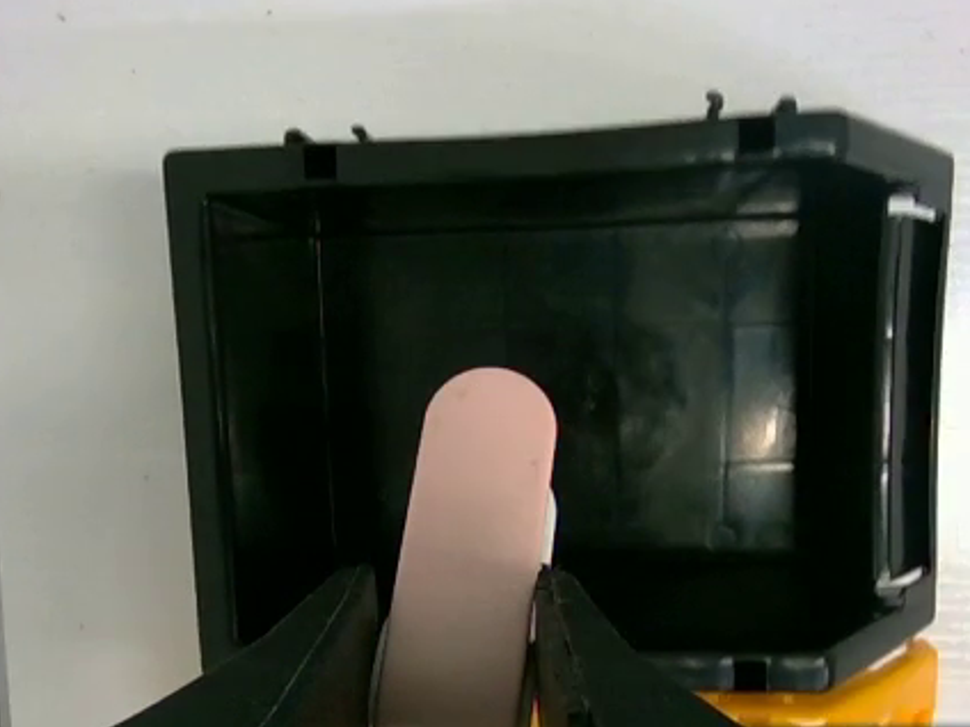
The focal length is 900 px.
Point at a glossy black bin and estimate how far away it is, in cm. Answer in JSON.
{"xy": [717, 286], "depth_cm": 25.3}
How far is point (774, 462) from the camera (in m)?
0.258
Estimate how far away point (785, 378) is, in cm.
25.4
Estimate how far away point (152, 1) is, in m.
0.259
